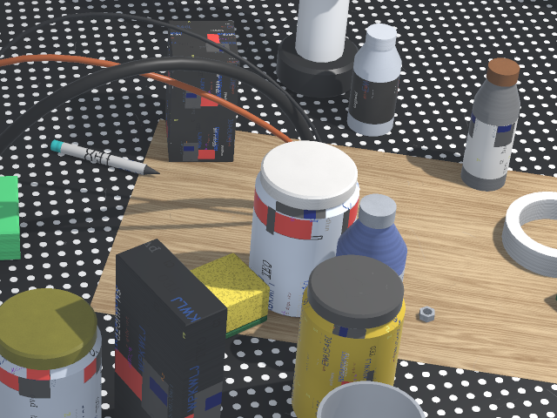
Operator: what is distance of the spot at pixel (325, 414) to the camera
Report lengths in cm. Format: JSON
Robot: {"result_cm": 121}
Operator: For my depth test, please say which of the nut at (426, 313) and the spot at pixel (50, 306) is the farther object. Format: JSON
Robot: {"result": "nut at (426, 313)"}
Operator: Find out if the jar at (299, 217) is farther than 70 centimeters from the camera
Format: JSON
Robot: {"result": true}
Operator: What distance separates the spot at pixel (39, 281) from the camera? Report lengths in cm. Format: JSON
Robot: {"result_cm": 141}
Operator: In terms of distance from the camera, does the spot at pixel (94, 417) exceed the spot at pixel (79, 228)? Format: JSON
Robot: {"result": false}
